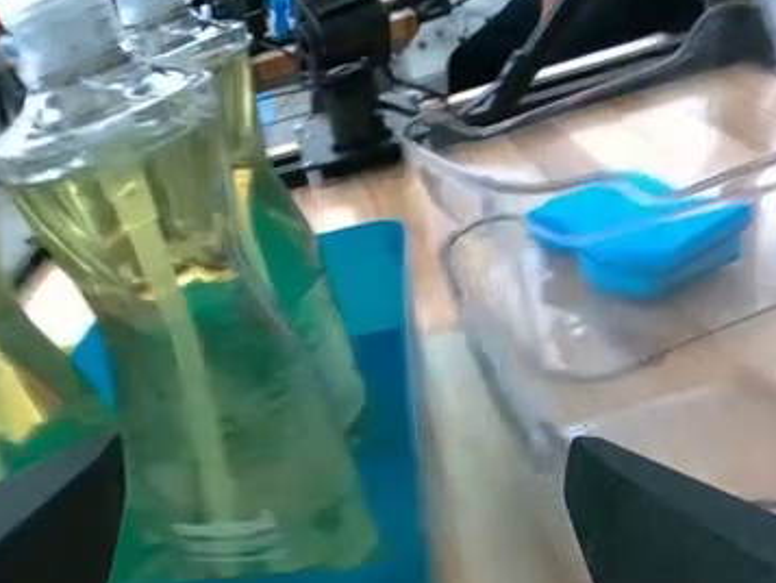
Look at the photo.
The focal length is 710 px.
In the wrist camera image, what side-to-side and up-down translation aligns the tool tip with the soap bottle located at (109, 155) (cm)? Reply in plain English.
Slide 5 centimetres left and 4 centimetres up.

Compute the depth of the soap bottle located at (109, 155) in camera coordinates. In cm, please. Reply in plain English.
Close to 17 centimetres.

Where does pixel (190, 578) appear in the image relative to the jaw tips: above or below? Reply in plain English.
In the image, pixel (190, 578) is below the jaw tips.

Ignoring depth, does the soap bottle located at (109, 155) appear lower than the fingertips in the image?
No.

